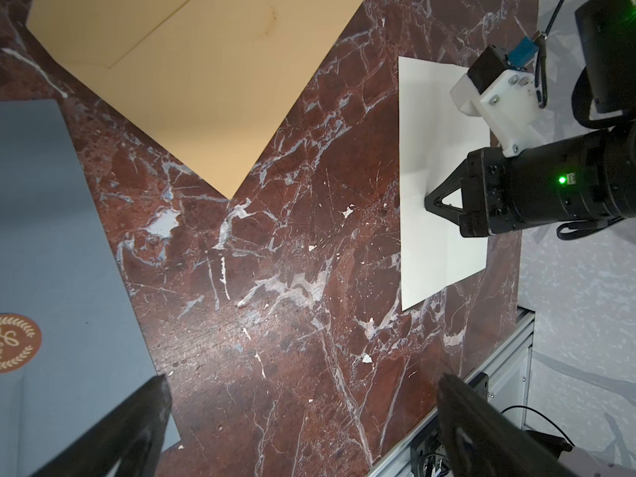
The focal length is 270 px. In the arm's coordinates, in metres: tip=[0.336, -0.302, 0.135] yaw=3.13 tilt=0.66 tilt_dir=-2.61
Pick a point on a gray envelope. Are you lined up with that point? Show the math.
Gray envelope: pixel (16, 244)
Going straight down, the gripper lands at: (210, 289)
Error right in the image ~ -0.096 m
Error up in the image ~ 0.042 m
Image right, in the arm's axes = (cos(yaw), sin(yaw)) = (cos(3.13), sin(3.13)) = (-1.000, 0.012)
Image up, in the arm's axes = (-sin(yaw), cos(yaw)) = (-0.012, -1.000)
Move = error right * image right + error up * image up = -0.096 * (-1.000, 0.012) + 0.042 * (-0.012, -1.000) = (0.095, -0.043) m
Goal = tip + move = (0.336, -0.302) + (0.095, -0.043) = (0.431, -0.345) m
Length of the move = sqrt(0.095**2 + (-0.043)**2) = 0.104 m
Lined up (within 0.02 m)? 0.104 >= 0.02, so no
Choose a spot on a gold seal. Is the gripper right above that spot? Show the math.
Gold seal: pixel (0, 342)
Going straight down, the gripper lands at: (210, 289)
Error right in the image ~ -0.108 m
Error up in the image ~ -0.006 m
Image right, in the arm's axes = (cos(yaw), sin(yaw)) = (cos(3.13), sin(3.13)) = (-1.000, 0.012)
Image up, in the arm's axes = (-sin(yaw), cos(yaw)) = (-0.012, -1.000)
Move = error right * image right + error up * image up = -0.108 * (-1.000, 0.012) + (-0.006) * (-0.012, -1.000) = (0.108, 0.005) m
Goal = tip + move = (0.336, -0.302) + (0.108, 0.005) = (0.444, -0.297) m
Length of the move = sqrt(0.108**2 + 0.005**2) = 0.108 m
Lined up (within 0.02 m)? 0.108 >= 0.02, so no
